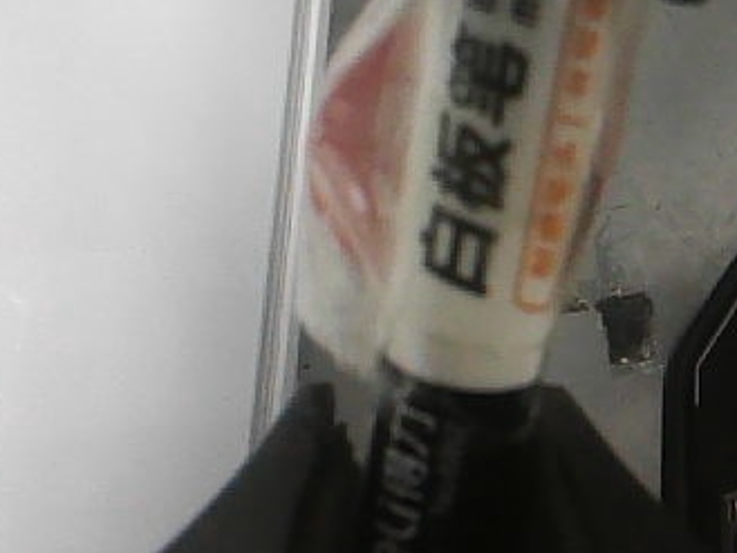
Q1. How far away does the surface at x=265, y=198 sit from the point where this was shot?
A1. Roughly 15.5 inches.

Q2. Say which is more distant from the camera: the surface at x=516, y=348 or the surface at x=140, y=401.
A2. The surface at x=140, y=401, I'd say.

Q3. Quick one: depth of the surface at x=729, y=198?
A3. That's 41.1 inches.

Q4. how far away is the surface at x=346, y=531 from the camera in this shot
A4. 4.2 inches from the camera.

Q5. What's the camera's distance to the surface at x=305, y=533?
A5. 3.6 inches or so.

Q6. What is the distance between the surface at x=729, y=198 and the surface at x=140, y=401, measured point to point?
A6. They're about 32.3 inches apart.

